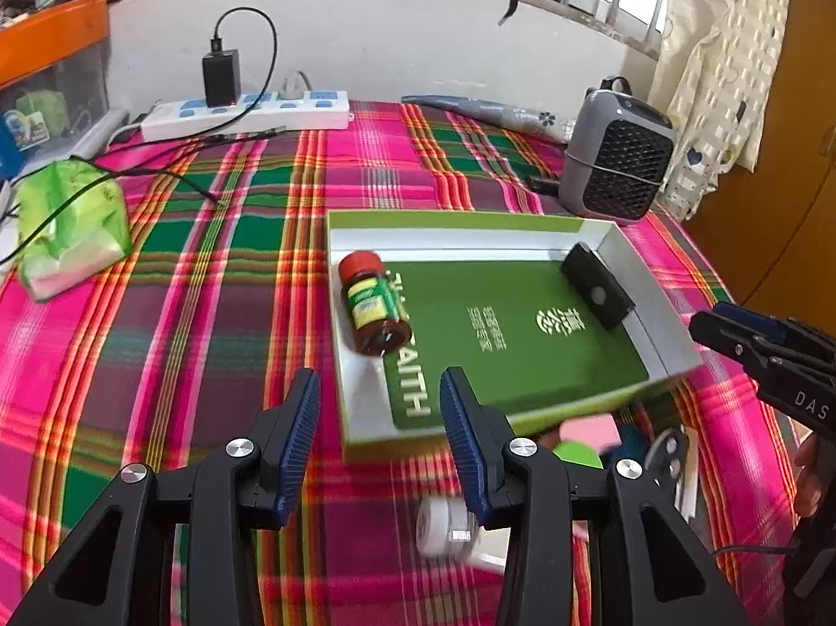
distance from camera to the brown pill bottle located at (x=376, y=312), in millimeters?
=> That's 179 millimeters.
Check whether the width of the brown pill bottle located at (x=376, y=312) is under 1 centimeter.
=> no
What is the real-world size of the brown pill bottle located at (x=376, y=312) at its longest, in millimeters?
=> It measures roughly 58 millimeters.
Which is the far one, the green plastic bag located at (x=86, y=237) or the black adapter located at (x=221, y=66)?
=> The black adapter, by depth.
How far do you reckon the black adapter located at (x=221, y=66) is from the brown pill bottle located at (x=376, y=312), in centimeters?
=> Around 34.5 centimeters.
